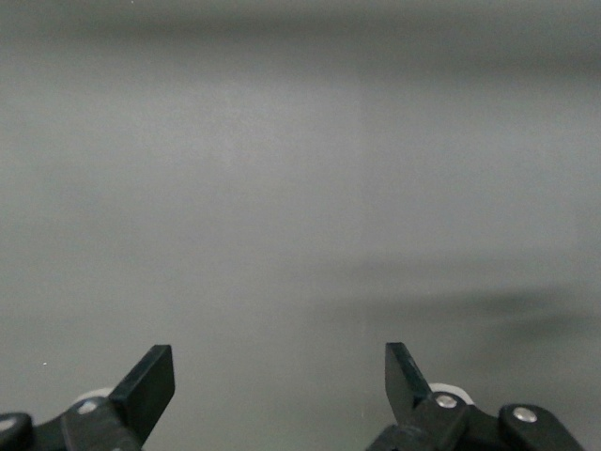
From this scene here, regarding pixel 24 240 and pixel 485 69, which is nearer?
pixel 485 69

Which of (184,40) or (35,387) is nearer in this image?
(184,40)

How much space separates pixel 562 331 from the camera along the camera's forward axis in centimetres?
61.3

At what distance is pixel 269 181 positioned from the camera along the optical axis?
0.59 meters

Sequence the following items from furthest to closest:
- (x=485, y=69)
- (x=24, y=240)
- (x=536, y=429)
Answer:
(x=24, y=240)
(x=485, y=69)
(x=536, y=429)

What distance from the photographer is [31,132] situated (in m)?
0.59

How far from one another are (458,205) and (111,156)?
57.0 cm

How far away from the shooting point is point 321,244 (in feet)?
1.97

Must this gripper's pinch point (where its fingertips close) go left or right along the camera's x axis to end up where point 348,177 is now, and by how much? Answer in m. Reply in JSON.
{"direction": "right", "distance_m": 0.083}

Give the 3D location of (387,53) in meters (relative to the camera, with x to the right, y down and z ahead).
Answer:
(0.129, -0.272, 0.558)

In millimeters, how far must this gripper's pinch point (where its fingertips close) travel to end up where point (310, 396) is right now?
530

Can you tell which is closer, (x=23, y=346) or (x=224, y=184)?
(x=224, y=184)

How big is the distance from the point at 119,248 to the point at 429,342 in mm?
550

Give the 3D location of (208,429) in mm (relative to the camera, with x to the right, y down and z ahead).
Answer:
(-173, 363, 655)

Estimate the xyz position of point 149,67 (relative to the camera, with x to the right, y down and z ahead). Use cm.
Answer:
(-24.2, -25.6, 56.9)

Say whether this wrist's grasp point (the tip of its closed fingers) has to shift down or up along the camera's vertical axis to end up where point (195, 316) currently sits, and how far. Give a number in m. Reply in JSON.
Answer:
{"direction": "down", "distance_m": 0.087}

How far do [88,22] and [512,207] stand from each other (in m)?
0.73

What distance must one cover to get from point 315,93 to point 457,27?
23.8cm

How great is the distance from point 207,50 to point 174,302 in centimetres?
41.4

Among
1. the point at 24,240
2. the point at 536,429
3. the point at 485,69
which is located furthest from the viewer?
the point at 24,240

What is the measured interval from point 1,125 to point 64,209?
0.16 meters

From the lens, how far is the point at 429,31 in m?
0.55

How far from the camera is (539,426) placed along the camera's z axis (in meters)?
0.09

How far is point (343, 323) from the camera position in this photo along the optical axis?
620 millimetres

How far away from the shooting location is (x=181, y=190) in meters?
0.59

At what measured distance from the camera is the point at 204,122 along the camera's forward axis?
1.898ft

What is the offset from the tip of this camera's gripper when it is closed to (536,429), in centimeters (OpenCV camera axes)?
(6.9, -1.2, -7.3)
